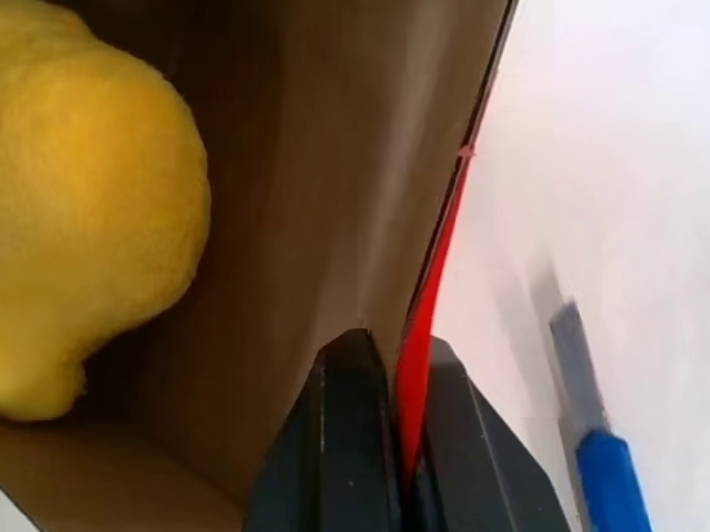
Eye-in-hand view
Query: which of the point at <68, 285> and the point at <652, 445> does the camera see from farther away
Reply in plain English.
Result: My answer is the point at <652, 445>.
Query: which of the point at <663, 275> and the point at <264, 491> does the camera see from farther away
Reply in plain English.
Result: My answer is the point at <663, 275>.
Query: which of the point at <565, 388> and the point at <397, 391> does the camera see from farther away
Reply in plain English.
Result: My answer is the point at <565, 388>.
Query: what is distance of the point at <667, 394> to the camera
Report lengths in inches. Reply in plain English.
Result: 6.8 inches.
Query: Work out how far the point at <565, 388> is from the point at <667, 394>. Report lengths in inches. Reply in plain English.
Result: It's about 1.1 inches.
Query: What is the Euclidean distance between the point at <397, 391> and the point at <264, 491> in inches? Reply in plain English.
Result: I'd say 0.7 inches.
